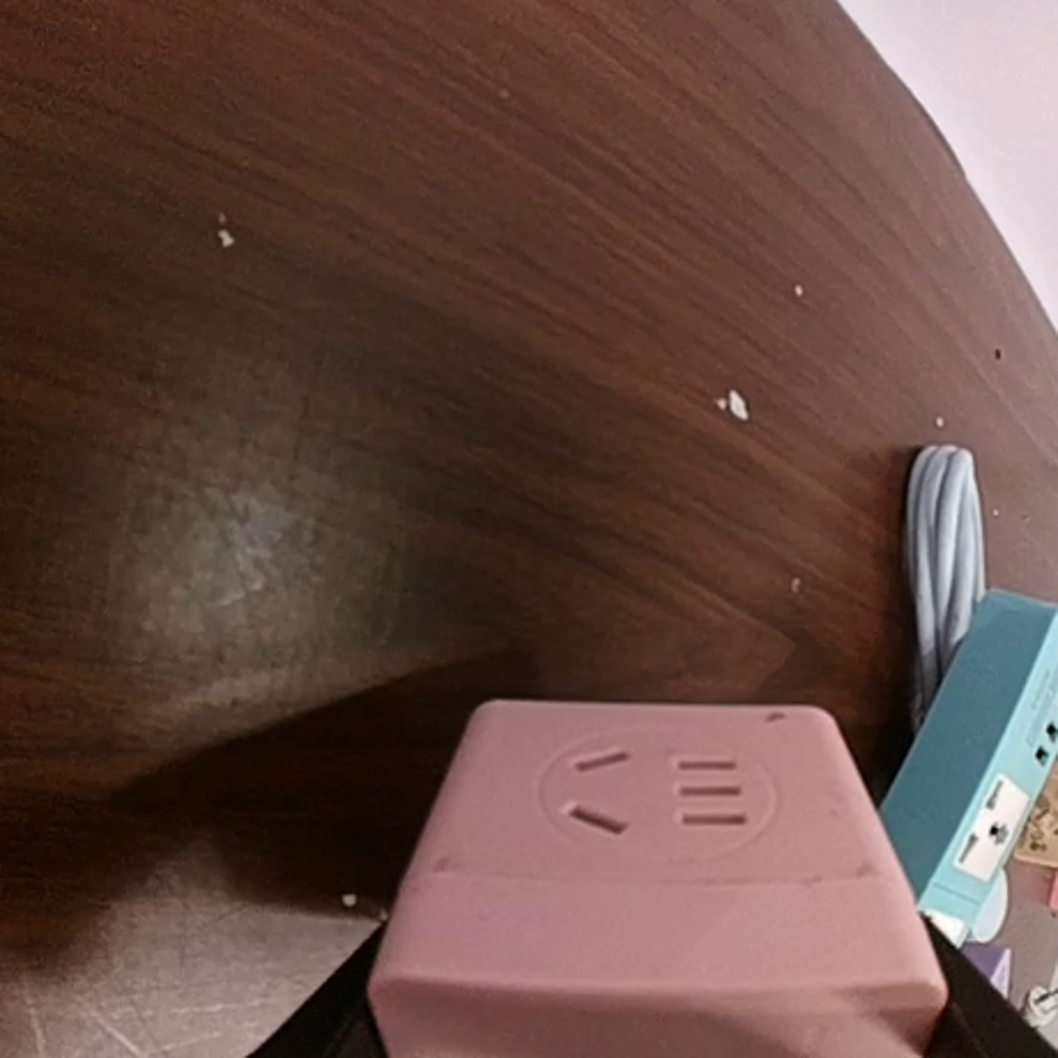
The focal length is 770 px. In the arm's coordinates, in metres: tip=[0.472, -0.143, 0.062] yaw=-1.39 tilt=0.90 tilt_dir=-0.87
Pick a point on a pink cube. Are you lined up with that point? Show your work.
Pink cube: pixel (658, 895)
Where the gripper would land if lowered vertically: (427, 841)
Gap right in the picture ≈ -0.014 m, after correcting for the viewing angle (in raw pixels, the point is right of the landing spot)
Gap up in the picture ≈ 0.019 m, after correcting for the viewing angle (in raw pixels, the point is below the landing spot)
Picture right, in the arm's axes = (cos(yaw), sin(yaw)) = (cos(-1.39), sin(-1.39)) = (0.180, -0.984)
Picture up, in the arm's axes = (-sin(yaw), cos(yaw)) = (0.984, 0.180)
Move = gap right * picture right + gap up * picture up = -0.014 * (0.180, -0.984) + 0.019 * (0.984, 0.180) = (0.016, 0.017) m
Goal = tip + move = (0.472, -0.143) + (0.016, 0.017) = (0.488, -0.126) m
Distance to move = sqrt(0.016^2 + 0.017^2) = 0.023 m
Lined up (within 0.02 m)? 0.023 >= 0.02, so no
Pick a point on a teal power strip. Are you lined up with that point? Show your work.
Teal power strip: pixel (971, 780)
Where the gripper would land if lowered vertically: (427, 841)
Gap right in the picture ≈ 0.166 m
Gap up in the picture ≈ -0.021 m, after correcting for the viewing angle (in raw pixels, the point is above the landing spot)
Picture right, in the arm's axes = (cos(yaw), sin(yaw)) = (cos(-1.39), sin(-1.39)) = (0.180, -0.984)
Picture up, in the arm's axes = (-sin(yaw), cos(yaw)) = (0.984, 0.180)
Move = gap right * picture right + gap up * picture up = 0.166 * (0.180, -0.984) + (-0.021) * (0.984, 0.180) = (0.009, -0.167) m
Goal = tip + move = (0.472, -0.143) + (0.009, -0.167) = (0.481, -0.310) m
Distance to move = sqrt(0.009^2 + (-0.167)^2) = 0.167 m
Lined up (within 0.02 m)? 0.167 >= 0.02, so no
